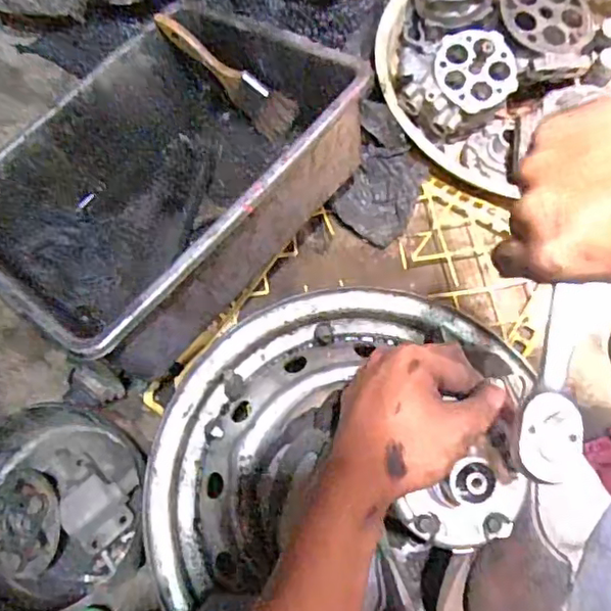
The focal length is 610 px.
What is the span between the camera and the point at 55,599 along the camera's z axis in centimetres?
58.6

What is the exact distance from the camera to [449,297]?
714 millimetres

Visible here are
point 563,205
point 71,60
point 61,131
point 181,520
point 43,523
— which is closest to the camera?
point 563,205

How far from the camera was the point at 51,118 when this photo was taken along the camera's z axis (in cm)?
68.7

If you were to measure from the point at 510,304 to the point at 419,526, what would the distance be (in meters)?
0.386

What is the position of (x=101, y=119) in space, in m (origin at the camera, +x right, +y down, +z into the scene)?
(-0.235, -0.215, 0.706)

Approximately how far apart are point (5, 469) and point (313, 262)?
0.403m

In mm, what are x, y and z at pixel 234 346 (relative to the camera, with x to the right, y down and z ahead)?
(-64, 37, 552)

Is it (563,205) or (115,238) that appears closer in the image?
(563,205)

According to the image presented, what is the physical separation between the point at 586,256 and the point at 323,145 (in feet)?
1.170

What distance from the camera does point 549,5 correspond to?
0.712 metres

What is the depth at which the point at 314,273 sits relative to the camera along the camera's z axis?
29.12 inches

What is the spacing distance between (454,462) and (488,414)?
35 millimetres

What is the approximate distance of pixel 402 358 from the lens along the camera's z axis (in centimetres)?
37.8

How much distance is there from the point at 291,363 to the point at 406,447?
0.755 feet

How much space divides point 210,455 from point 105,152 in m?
0.380

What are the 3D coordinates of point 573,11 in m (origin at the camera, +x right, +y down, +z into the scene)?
(0.310, -0.339, 0.710)

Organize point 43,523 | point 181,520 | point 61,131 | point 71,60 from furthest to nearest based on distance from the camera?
point 71,60, point 61,131, point 43,523, point 181,520

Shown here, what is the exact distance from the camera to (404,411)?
35.5 cm

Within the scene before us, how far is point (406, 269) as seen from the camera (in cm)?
73.1

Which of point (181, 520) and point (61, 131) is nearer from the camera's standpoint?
point (181, 520)

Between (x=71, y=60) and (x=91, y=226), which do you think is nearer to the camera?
(x=91, y=226)

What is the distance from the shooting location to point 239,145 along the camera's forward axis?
2.380 ft
